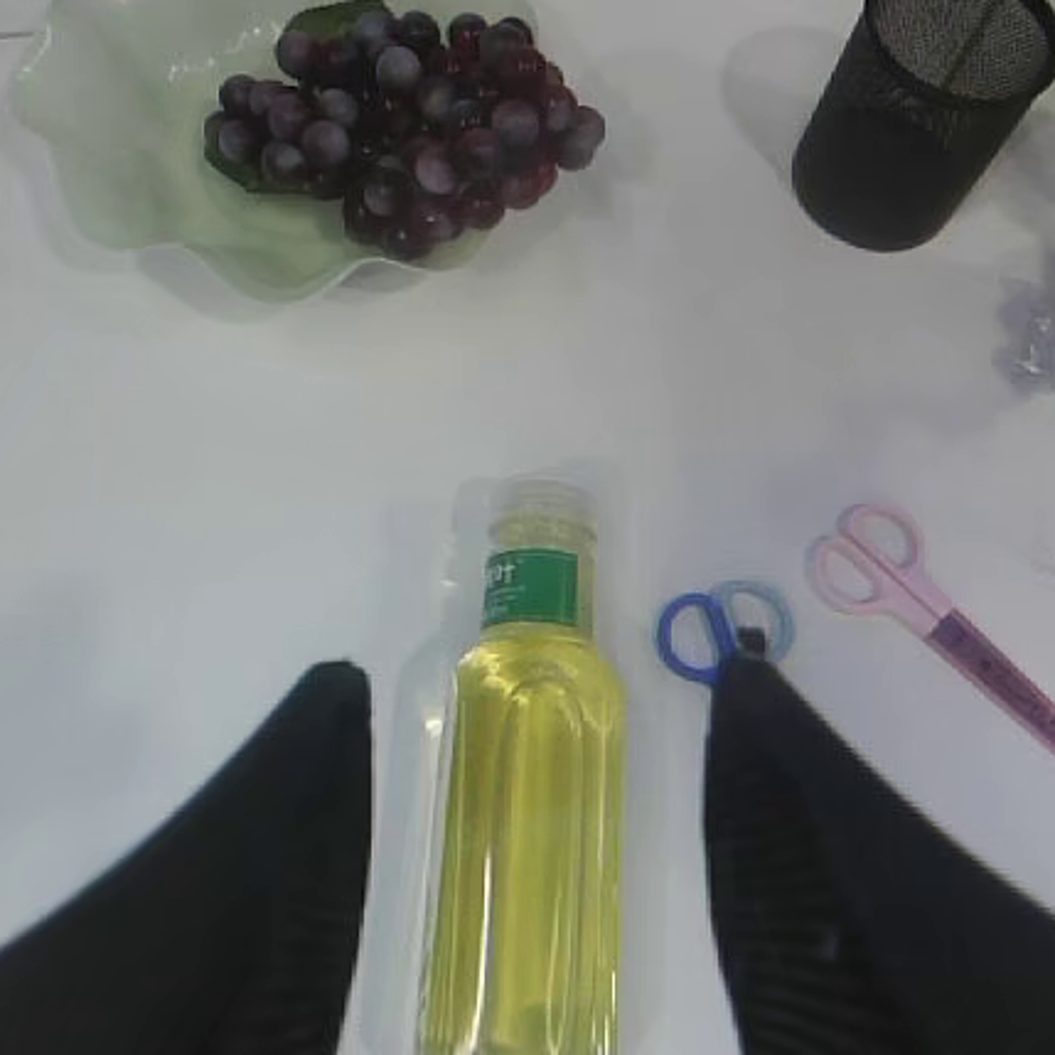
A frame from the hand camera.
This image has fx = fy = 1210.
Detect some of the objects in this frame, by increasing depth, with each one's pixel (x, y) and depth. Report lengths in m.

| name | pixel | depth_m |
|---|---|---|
| yellow-green bottle | [522, 957] | 0.387 |
| blue scissors | [716, 606] | 0.477 |
| dark grape bunch | [424, 134] | 0.497 |

